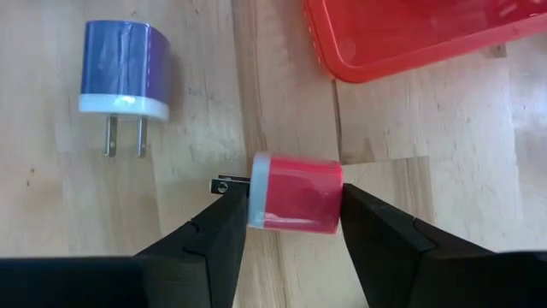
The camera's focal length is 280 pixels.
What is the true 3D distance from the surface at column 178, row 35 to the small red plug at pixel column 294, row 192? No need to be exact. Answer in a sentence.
The distance is about 4 in.

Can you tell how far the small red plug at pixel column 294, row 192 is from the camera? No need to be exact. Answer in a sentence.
Its depth is about 4 in.

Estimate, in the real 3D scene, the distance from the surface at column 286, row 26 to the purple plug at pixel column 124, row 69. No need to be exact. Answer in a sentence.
It comes to 3 in.

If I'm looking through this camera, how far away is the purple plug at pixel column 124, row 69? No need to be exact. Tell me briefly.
Close to 4 in.

